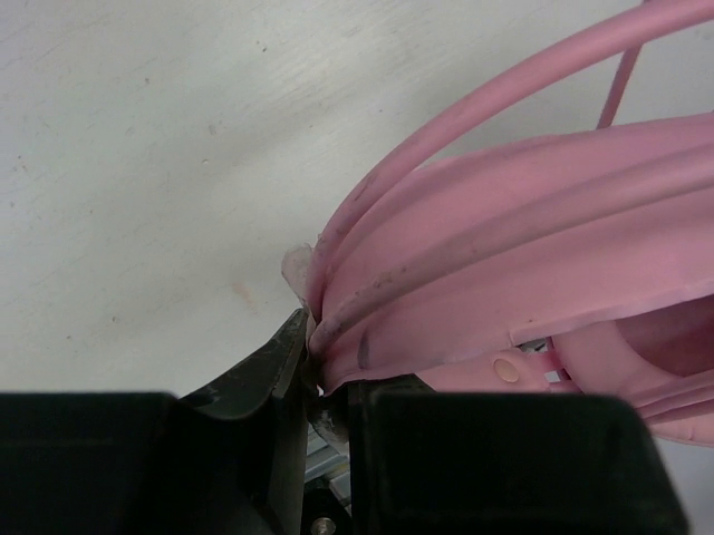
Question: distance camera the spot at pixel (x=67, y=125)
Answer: Approximately 25.9 centimetres.

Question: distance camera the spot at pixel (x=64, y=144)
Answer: Approximately 26.1 centimetres.

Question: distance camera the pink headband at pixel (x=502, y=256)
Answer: Approximately 8.8 centimetres.

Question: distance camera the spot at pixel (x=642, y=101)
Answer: Approximately 28.1 centimetres.

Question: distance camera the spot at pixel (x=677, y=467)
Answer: Approximately 36.7 centimetres.

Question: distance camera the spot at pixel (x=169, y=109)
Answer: Approximately 26.1 centimetres.

